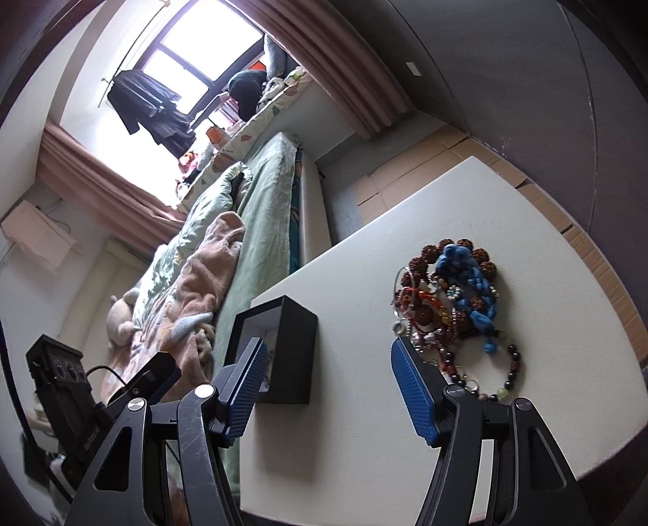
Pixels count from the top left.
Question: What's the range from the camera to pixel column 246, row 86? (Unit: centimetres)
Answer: 143.1 cm

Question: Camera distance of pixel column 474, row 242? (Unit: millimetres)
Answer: 217 mm

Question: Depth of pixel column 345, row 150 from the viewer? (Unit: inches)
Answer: 63.6 in

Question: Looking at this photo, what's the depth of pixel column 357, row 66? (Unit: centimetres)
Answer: 108.1 cm

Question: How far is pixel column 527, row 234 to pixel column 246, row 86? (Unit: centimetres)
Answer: 208.1 cm

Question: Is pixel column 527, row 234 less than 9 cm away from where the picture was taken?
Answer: nope

